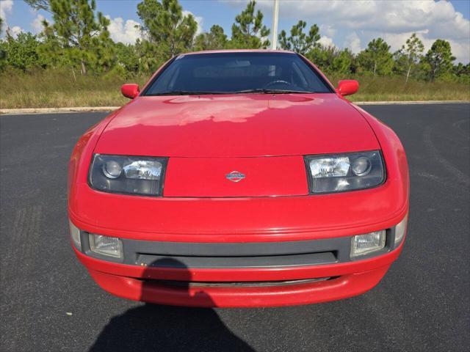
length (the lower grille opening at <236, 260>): 0.94m
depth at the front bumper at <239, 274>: 1.92m
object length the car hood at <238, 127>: 1.46m
